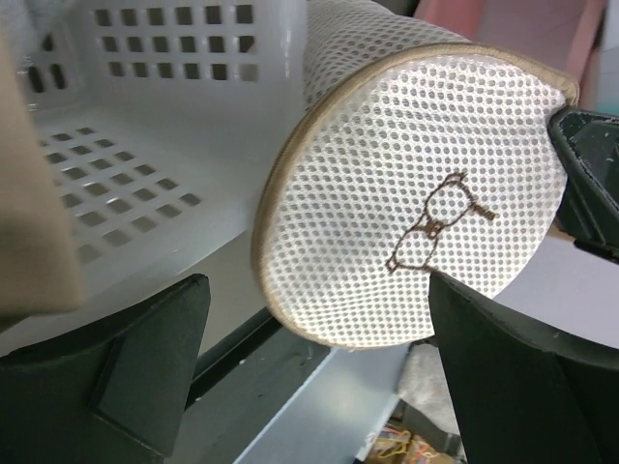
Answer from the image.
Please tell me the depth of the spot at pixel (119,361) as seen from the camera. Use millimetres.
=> 83 mm or so.
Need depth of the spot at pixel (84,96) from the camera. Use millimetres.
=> The spot at pixel (84,96) sits about 178 mm away.
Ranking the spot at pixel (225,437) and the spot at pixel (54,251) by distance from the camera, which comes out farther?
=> The spot at pixel (225,437), it's more distant.
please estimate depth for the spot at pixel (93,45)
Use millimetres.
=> Maybe 169 mm.
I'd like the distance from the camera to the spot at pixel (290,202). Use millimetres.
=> About 153 mm from the camera.
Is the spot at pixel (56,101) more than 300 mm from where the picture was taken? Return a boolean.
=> false
